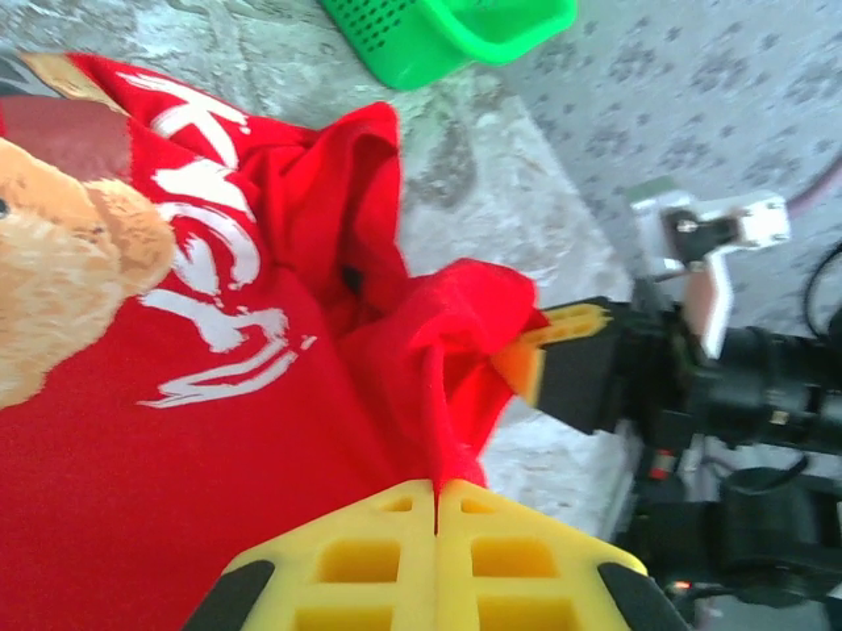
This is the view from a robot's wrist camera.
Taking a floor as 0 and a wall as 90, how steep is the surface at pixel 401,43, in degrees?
74 deg
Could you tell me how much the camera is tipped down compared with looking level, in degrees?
46 deg
